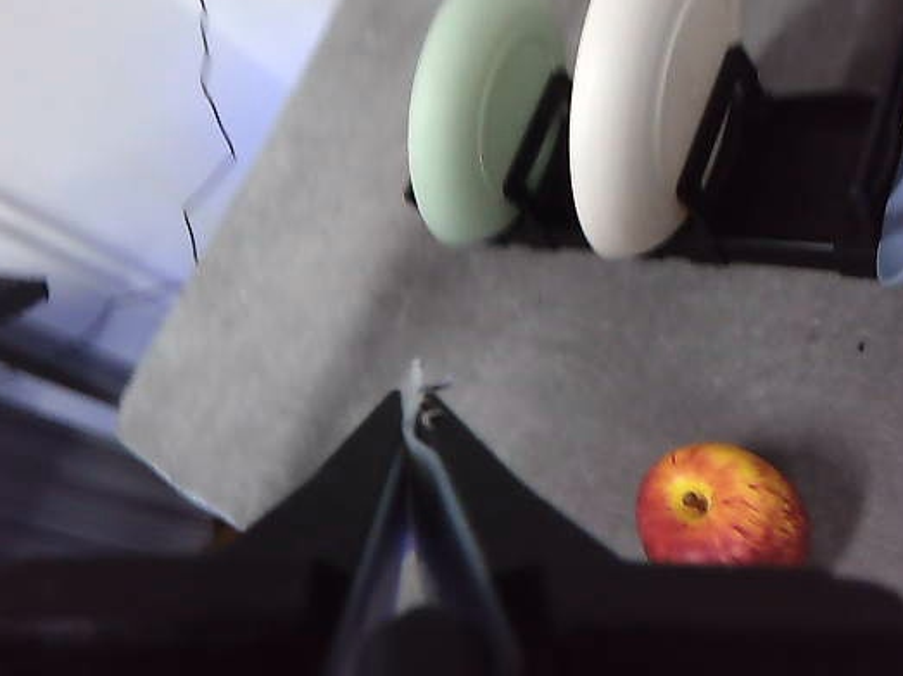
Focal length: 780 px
how far is the green plate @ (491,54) in front of gripper along the direction its pointing
Measure in inches. Roughly is fine.
Answer: Approx. 15 in
How far left or right of the fingertips is the green plate? Measure in inches. Roughly is fine.
Answer: Right: 2 in
How far does the TCP still need to travel forward to reach the level of the apple? Measure in inches. Roughly is fine.
Answer: Approx. 7 in
Please tell me how far I should go up or down in the tool frame to center on the apple. Measure in inches. Roughly is fine.
Answer: Down: 6 in
how much do we shift the wrist sideways to center the fingers on the apple
Measure in inches. Roughly is fine.
Answer: Right: 5 in
Up or down, in the image from the gripper's camera, to point the fingers at the green plate?
Answer: Up
